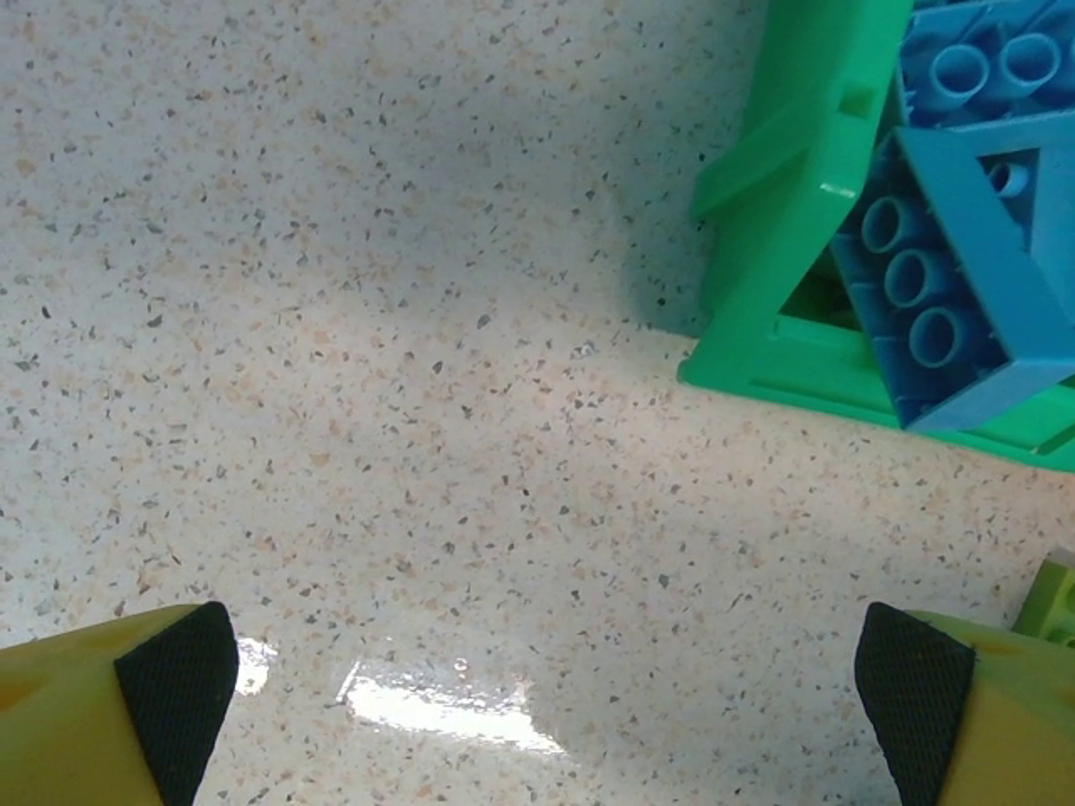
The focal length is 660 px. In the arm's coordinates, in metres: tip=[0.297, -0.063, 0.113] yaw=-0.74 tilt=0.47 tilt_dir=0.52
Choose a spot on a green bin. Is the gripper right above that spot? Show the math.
Green bin: pixel (780, 252)
Going straight down, the gripper lands at: (495, 508)
Error right in the picture: about 0.055 m
Error up in the picture: about 0.063 m
Picture right, in the arm's axes = (cos(yaw), sin(yaw)) = (cos(-0.74), sin(-0.74)) = (0.738, -0.674)
Picture up, in the arm's axes = (-sin(yaw), cos(yaw)) = (0.674, 0.738)
Move = error right * picture right + error up * picture up = 0.055 * (0.738, -0.674) + 0.063 * (0.674, 0.738) = (0.083, 0.009) m
Target = tip + move = (0.297, -0.063) + (0.083, 0.009) = (0.380, -0.054) m
Distance to move = sqrt(0.083^2 + 0.009^2) = 0.083 m
Lined up (within 0.02 m)? 0.083 >= 0.02, so no
